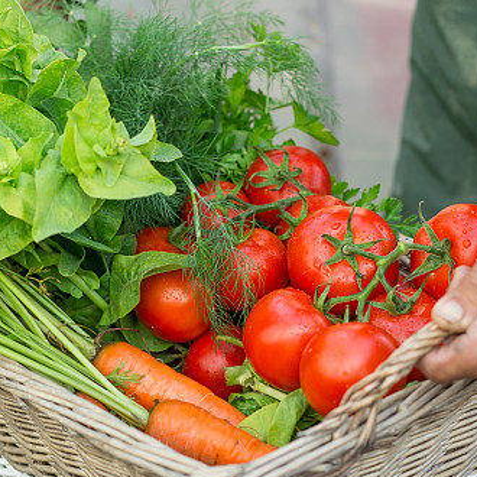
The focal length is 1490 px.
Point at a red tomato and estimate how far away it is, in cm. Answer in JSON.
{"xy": [323, 250], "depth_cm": 105.3}
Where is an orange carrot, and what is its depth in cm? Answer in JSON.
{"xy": [159, 382], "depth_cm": 105.5}
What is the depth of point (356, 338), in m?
0.96
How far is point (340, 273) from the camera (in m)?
1.05
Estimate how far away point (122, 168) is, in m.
1.00
